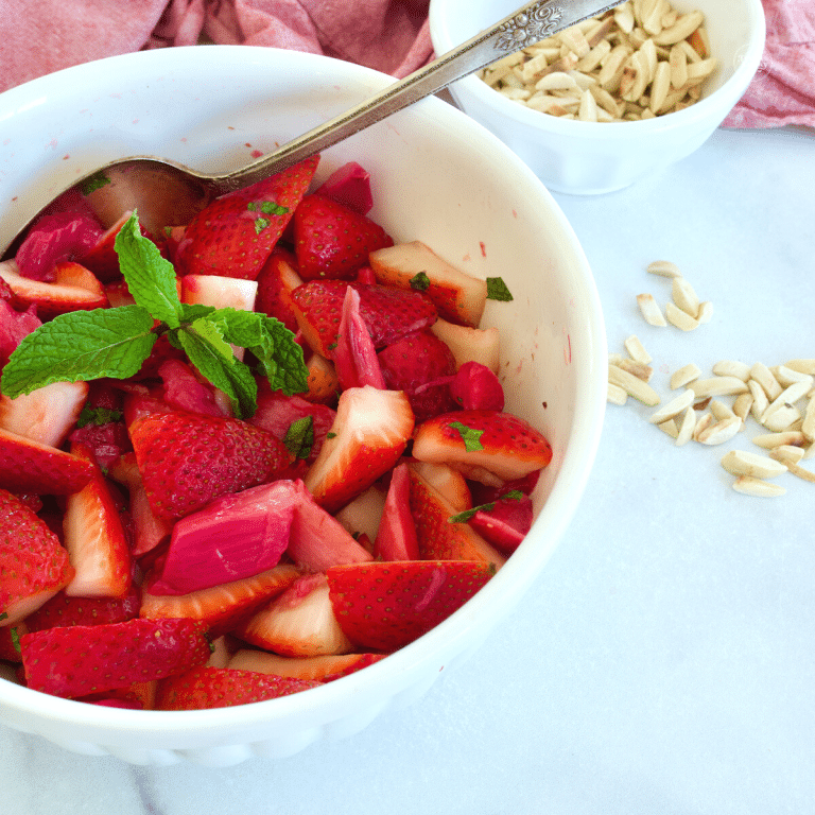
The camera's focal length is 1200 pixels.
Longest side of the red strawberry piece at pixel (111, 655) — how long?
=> 3.8 cm
